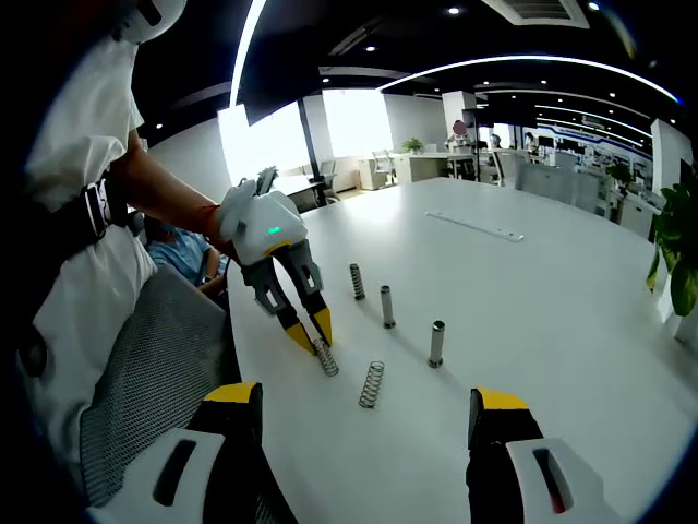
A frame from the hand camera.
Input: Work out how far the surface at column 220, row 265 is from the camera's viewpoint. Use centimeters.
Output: 100.2
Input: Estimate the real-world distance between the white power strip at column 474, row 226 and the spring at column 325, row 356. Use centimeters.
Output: 48.3
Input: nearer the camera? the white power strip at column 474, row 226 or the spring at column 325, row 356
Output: spring
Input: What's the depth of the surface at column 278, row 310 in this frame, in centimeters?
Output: 25.0
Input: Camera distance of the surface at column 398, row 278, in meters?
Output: 0.383
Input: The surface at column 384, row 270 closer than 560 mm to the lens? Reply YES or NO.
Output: YES
